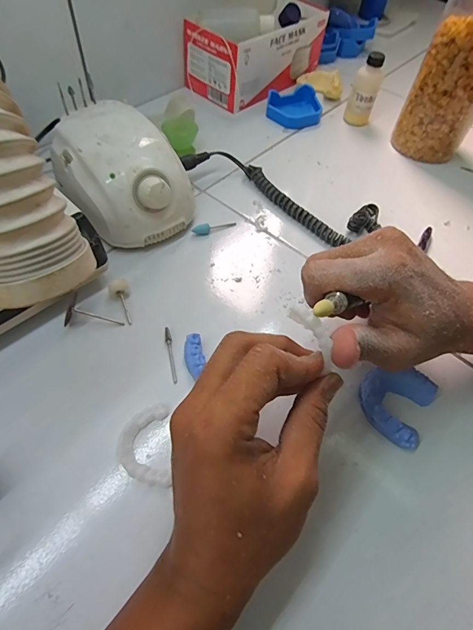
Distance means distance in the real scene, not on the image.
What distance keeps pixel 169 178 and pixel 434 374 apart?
11.83 inches

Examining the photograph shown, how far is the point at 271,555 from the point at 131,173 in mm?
313

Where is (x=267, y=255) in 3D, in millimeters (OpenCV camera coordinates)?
(32, -61, 392)

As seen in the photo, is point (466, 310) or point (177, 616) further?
point (466, 310)

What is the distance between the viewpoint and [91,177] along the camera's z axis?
343mm

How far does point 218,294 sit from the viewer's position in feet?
1.171

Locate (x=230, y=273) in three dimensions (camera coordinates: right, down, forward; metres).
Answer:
(-0.006, -0.041, 0.373)

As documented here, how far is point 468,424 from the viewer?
0.308 m

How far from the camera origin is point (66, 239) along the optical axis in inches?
8.10

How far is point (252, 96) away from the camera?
1.791 feet

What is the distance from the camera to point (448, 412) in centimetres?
31.1

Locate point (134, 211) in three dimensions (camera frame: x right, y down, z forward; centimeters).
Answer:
(-9.5, -9.6, 35.3)

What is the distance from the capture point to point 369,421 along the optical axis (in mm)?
298

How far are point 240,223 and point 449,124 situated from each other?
0.294 m

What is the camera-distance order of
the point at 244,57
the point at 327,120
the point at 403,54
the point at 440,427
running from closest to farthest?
the point at 440,427, the point at 244,57, the point at 327,120, the point at 403,54

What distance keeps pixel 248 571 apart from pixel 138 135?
0.357 m

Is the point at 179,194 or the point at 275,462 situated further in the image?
the point at 179,194

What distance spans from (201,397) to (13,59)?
0.640 m

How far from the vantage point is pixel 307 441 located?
0.207 m

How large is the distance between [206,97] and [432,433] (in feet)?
1.723

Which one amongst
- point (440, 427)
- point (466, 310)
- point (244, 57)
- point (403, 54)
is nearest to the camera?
point (466, 310)

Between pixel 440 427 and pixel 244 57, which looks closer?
pixel 440 427

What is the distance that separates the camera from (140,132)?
363 millimetres
